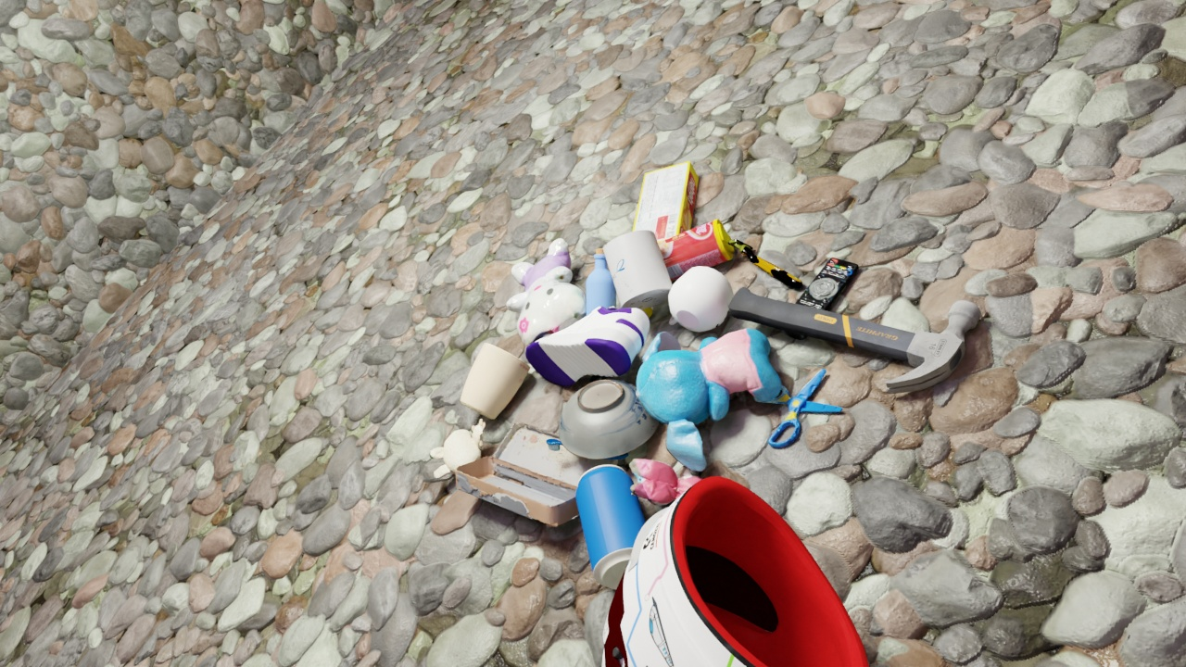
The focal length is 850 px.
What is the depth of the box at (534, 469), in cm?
121.9
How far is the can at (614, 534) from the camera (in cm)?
107.1
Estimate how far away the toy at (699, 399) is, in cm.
113.6
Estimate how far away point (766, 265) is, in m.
1.256
